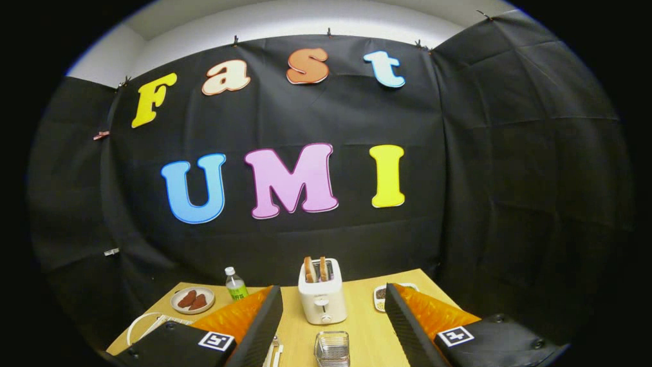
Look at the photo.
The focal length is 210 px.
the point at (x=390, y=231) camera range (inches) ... 35.2
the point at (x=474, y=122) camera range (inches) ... 30.3
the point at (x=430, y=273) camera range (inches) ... 36.8
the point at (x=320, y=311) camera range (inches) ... 18.4
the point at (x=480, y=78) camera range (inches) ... 26.5
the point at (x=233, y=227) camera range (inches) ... 31.2
